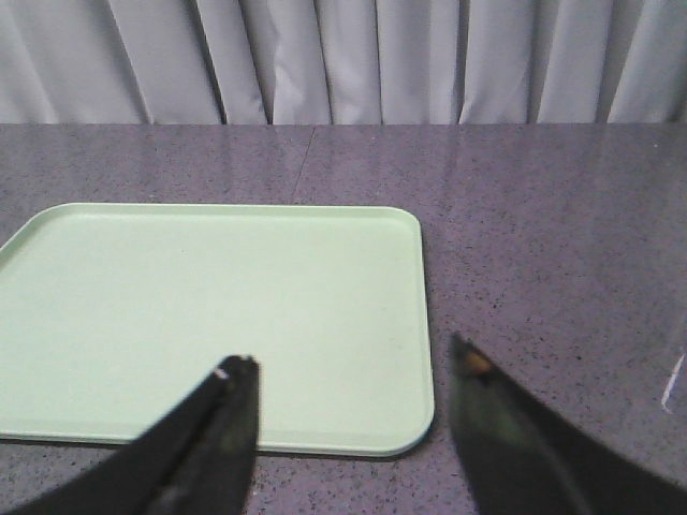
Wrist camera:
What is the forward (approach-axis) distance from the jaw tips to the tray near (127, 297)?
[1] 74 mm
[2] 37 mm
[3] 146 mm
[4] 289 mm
4
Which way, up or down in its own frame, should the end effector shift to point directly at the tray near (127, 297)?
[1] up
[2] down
2
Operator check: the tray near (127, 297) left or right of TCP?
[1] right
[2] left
2
